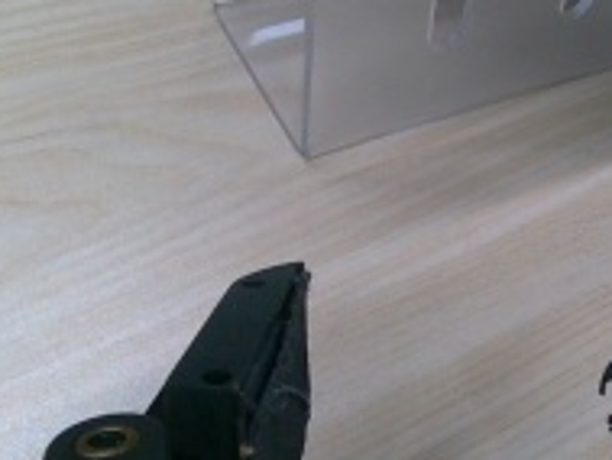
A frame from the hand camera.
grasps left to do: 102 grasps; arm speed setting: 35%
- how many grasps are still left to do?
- there are 102 grasps left to do.
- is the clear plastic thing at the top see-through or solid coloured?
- it's see-through, with the wood grain showing through part of it.
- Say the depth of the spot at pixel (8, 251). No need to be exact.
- 17 cm.
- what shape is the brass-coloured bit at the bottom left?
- it's a round ring with a hole in the middle.
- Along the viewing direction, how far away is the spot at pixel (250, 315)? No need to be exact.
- 9 cm.
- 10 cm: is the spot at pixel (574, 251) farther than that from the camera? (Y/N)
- Y.
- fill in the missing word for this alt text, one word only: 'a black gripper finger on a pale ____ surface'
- wood
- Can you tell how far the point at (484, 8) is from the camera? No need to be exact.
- 17 cm.
